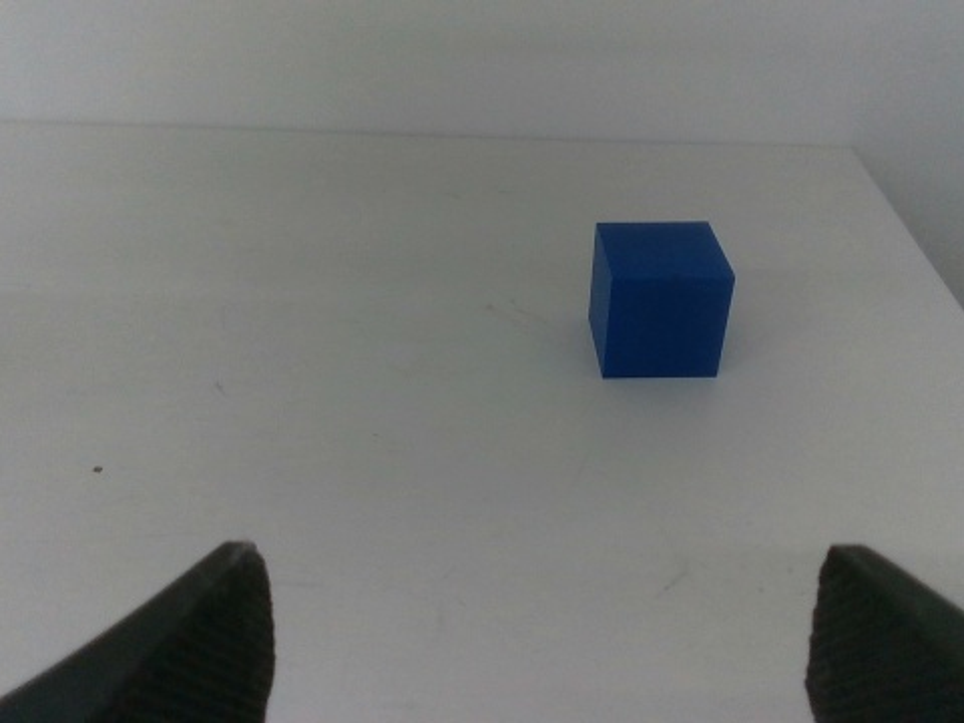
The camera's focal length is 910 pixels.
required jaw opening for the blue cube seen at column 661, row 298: 6.0 cm.
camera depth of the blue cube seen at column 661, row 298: 37.6 cm.
